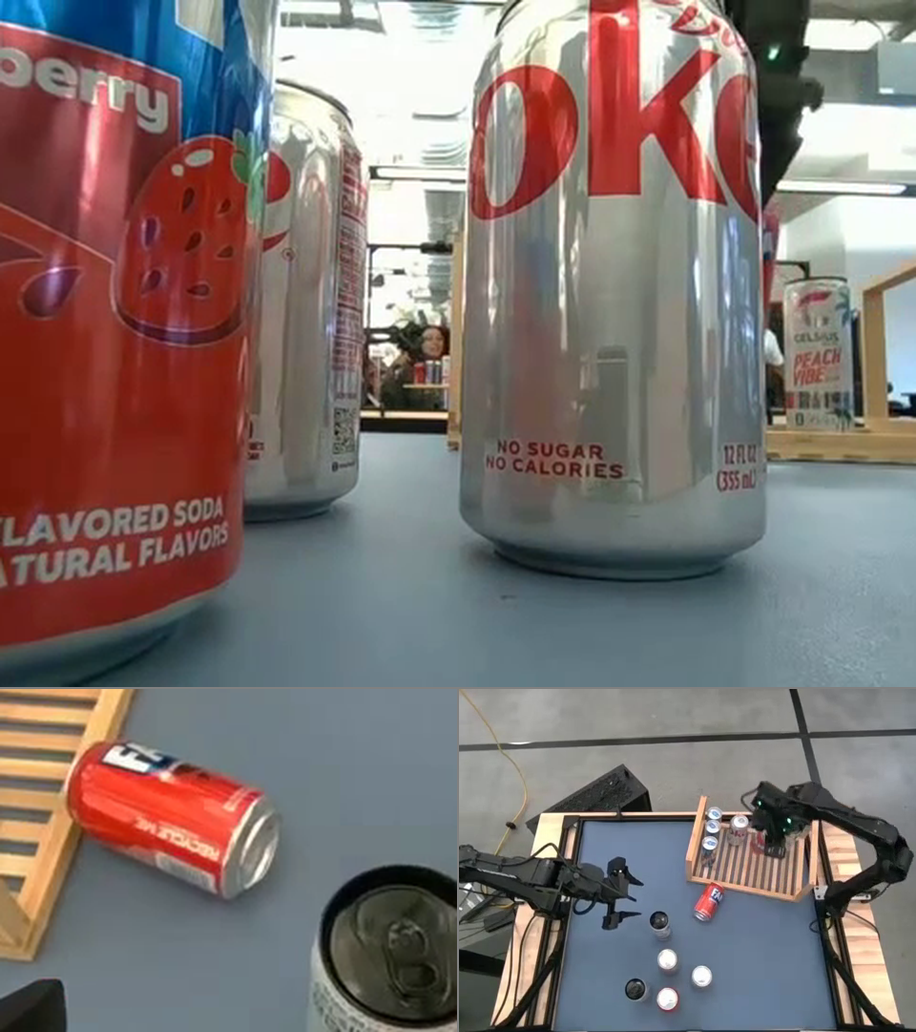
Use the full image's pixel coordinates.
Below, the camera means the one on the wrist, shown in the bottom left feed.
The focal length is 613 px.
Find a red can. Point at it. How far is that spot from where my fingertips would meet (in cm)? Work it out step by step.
Where the fingertips would meet: pixel (282, 1004), depth ≈ 11.0 cm
Red can: pixel (176, 820), depth ≈ 34.4 cm
Ahead = object depth − fingertip depth = 34.4 − 11.0 = 23.4 cm
Right of the fingertips ≈ -3.8 cm
Down from the fingertips ≈ -6.2 cm
Total distance = √(ahead² + right² + down²) = √(23.4² + (-3.8)² + (-6.2)²) = 24.5 cm
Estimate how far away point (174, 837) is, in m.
0.345
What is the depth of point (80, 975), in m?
0.364
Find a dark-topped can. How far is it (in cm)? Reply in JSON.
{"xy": [403, 993], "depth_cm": 18.6}
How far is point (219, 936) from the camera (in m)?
0.372
